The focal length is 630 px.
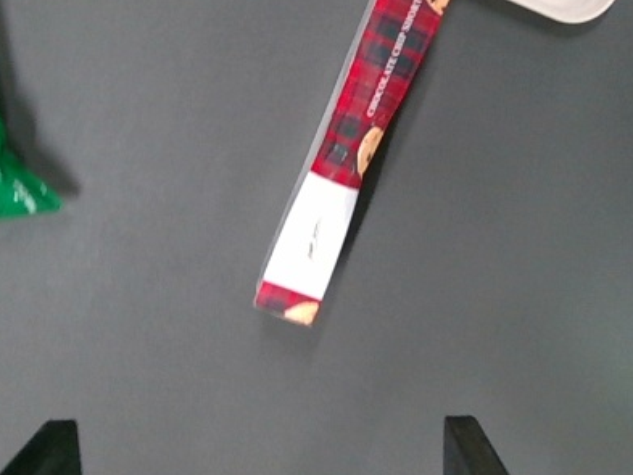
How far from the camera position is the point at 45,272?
17.99 inches

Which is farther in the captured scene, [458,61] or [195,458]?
[195,458]

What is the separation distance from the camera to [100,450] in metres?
0.495

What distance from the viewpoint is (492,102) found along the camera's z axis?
17.88 inches

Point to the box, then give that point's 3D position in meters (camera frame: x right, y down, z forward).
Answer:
[358, 140], at (0.024, -0.056, 0.363)

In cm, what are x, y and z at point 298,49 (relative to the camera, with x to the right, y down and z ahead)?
(-1.3, -13.2, 43.5)

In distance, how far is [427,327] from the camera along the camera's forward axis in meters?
0.493

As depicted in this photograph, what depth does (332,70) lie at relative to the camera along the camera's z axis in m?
0.440

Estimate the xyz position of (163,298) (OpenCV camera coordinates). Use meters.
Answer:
(-0.115, 0.046, 0.470)

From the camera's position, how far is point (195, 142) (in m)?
0.444

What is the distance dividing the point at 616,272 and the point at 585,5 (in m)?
0.204

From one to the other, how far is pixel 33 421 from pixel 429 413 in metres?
0.313

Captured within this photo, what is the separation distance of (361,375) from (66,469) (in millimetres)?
373

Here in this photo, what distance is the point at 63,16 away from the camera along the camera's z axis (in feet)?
1.364

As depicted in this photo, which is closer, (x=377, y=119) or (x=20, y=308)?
(x=377, y=119)

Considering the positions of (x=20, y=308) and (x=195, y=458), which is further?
(x=195, y=458)

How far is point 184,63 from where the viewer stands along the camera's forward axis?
43.0 centimetres

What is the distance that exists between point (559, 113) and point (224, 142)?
24.6cm
